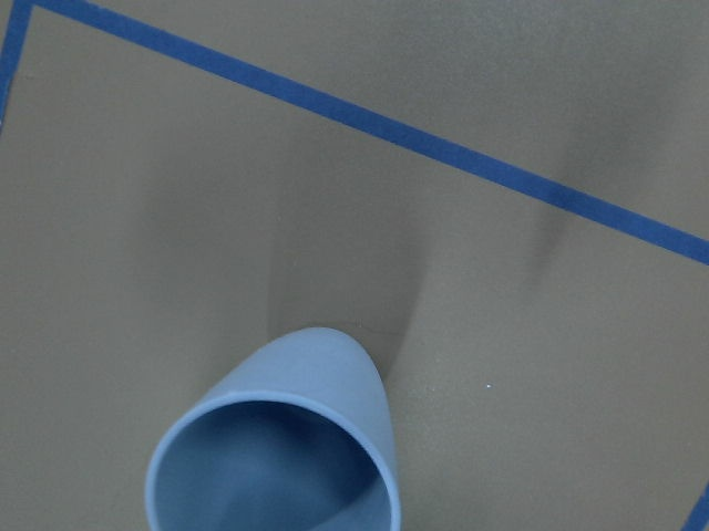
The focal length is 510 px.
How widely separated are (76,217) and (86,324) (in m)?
0.056

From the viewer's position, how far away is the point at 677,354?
24.5 centimetres

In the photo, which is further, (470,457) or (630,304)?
(470,457)

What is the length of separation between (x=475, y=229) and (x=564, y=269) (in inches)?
1.81

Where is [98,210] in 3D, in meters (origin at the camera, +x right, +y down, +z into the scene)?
(-0.128, -0.026, 0.254)

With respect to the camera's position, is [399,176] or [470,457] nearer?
[399,176]

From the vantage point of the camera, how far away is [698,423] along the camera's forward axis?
0.819 ft

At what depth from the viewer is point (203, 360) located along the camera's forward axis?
264 mm

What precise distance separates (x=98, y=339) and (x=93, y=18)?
157 mm

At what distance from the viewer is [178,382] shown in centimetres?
26.7

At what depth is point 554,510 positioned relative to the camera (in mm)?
264

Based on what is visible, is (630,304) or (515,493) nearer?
(630,304)

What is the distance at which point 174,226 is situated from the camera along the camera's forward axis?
252mm

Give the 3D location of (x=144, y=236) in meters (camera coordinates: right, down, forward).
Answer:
(-0.105, -0.014, 0.254)

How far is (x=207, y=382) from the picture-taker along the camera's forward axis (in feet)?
0.872

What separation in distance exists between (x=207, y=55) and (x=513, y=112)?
0.468 ft

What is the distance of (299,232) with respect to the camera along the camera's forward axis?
24.8cm

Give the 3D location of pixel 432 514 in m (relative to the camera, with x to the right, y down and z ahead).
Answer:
(0.041, 0.133, 0.270)

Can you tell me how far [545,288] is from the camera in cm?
24.4

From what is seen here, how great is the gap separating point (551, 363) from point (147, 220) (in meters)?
0.210

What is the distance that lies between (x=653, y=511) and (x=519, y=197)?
0.177 meters
